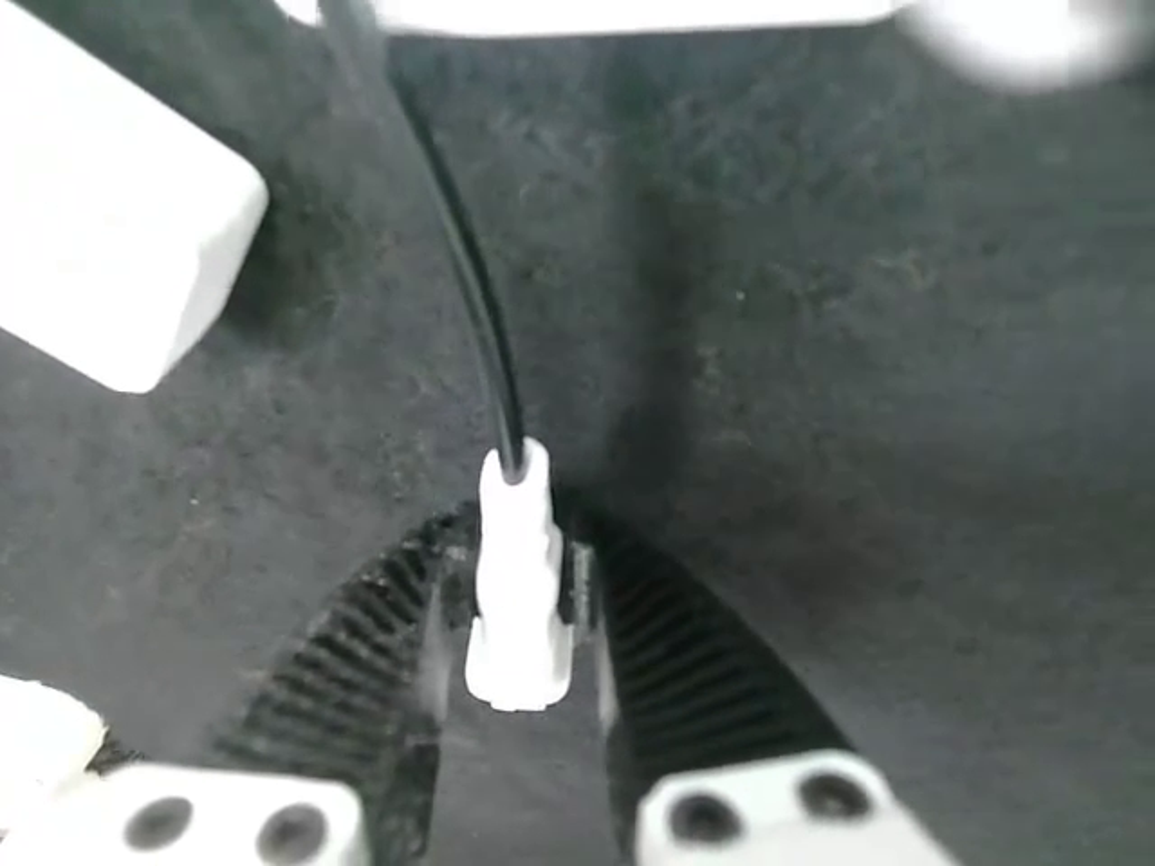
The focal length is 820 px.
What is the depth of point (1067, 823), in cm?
14.2
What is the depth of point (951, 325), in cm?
8.9
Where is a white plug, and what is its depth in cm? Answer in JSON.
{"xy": [518, 659], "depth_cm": 11.9}
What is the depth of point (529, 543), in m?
0.111
